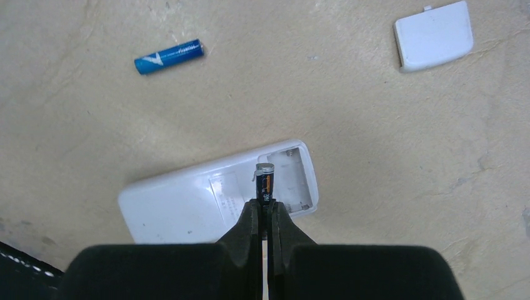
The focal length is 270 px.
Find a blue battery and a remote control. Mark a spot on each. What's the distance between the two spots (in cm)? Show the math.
Blue battery: at (169, 56), depth ≈ 16.6 cm
Remote control: at (200, 206), depth ≈ 18.3 cm
Gap across the image ≈ 9.6 cm
Depth gap = 18.3 − 16.6 = 1.7 cm
Total distance = √(gap across the image² + depth gap²) = √(9.6² + 1.7²) = 9.7 cm
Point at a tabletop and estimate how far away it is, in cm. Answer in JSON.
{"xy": [387, 162], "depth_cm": 20.3}
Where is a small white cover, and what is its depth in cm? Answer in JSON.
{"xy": [432, 35], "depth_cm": 17.6}
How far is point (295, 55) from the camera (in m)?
0.179
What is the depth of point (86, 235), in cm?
20.2
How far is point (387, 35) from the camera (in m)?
0.181
